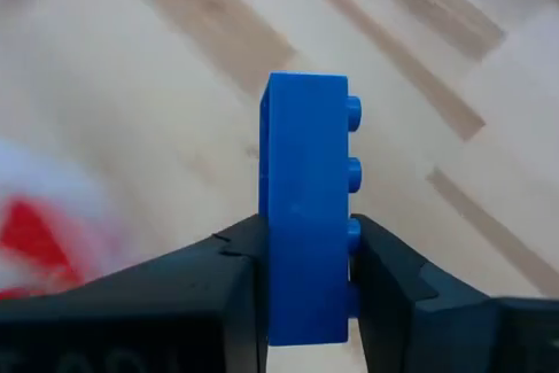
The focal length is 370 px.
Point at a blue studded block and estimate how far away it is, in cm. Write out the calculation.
Pixel: (305, 200)
Edges: (310, 74), (310, 344)
Span in the image = 344 - 74 = 270 px
Physical span ~ 6.5 cm
Distance from the camera = focal length * physical span / span in the image = 370 * 6.5 / 270 = 8.9 cm
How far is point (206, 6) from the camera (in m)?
0.220
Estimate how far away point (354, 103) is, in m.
0.099
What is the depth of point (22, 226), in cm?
22.0
